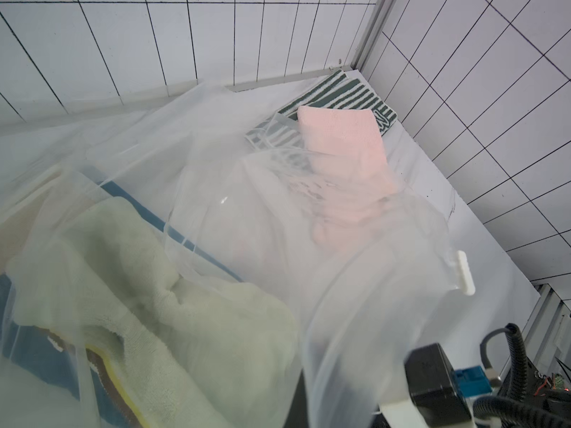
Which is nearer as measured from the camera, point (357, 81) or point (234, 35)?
point (234, 35)

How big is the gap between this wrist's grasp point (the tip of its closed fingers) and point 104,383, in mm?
242

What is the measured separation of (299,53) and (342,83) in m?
0.120

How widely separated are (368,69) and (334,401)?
773 millimetres

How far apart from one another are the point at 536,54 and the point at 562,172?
206 mm

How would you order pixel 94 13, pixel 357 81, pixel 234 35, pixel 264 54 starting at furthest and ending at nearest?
pixel 357 81
pixel 264 54
pixel 234 35
pixel 94 13

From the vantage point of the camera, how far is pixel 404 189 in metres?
0.469

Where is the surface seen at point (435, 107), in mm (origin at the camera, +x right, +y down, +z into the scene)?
(364, -241, 548)

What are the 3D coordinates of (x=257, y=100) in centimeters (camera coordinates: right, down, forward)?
(-5.6, -22.1, 50.8)

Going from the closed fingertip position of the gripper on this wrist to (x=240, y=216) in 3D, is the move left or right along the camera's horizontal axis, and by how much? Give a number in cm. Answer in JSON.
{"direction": "left", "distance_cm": 8.0}

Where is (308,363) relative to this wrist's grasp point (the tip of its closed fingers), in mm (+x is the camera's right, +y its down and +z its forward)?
(-2, -4, -15)

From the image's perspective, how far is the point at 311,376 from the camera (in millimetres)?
75

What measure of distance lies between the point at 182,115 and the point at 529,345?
0.761m

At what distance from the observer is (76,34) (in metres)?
0.351

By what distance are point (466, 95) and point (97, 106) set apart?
0.703 meters

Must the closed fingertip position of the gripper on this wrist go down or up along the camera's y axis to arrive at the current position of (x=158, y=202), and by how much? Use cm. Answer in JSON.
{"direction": "up", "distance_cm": 6.7}

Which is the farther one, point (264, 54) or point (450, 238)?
point (264, 54)

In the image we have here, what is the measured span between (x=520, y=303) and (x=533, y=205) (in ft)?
0.633

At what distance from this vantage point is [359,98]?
57.6 centimetres

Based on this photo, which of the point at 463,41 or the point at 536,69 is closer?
the point at 536,69

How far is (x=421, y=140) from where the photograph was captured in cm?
60.2

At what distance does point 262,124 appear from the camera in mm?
482

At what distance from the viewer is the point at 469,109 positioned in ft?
1.605

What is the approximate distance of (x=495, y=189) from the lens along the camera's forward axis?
19.48 inches

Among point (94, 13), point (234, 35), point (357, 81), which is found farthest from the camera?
point (357, 81)

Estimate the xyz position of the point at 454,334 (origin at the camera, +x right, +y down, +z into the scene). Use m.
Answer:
(0.295, 0.198, 0.391)

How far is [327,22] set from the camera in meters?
0.526
